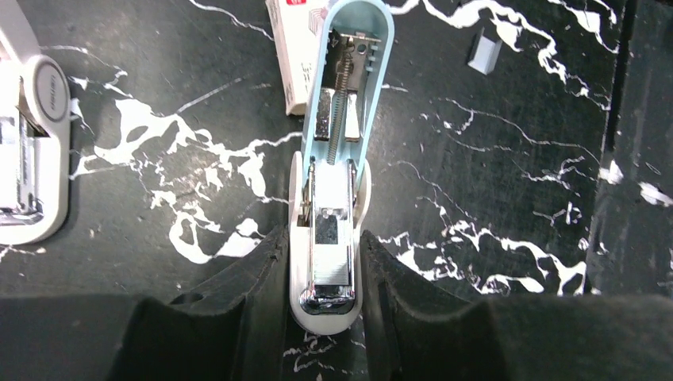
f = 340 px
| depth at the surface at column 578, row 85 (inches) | 7.9 |
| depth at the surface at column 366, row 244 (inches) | 4.9 |
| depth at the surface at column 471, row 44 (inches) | 7.3 |
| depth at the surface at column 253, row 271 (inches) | 3.7 |
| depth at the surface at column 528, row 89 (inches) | 7.6 |
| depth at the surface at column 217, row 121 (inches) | 5.8 |
